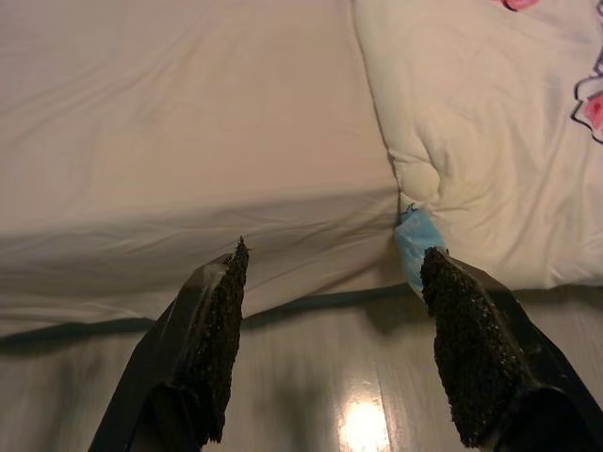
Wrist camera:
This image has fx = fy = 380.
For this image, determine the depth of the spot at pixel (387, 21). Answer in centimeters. It's about 42.9 centimeters away.
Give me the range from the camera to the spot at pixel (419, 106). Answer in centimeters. The spot at pixel (419, 106) sits about 36.5 centimeters away.
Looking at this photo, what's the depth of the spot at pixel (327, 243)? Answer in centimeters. It's 42.7 centimeters away.
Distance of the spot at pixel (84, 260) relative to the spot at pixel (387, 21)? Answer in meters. I'd say 0.445 meters.
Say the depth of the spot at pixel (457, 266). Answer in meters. Around 0.095 meters.
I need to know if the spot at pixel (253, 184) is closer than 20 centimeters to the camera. no
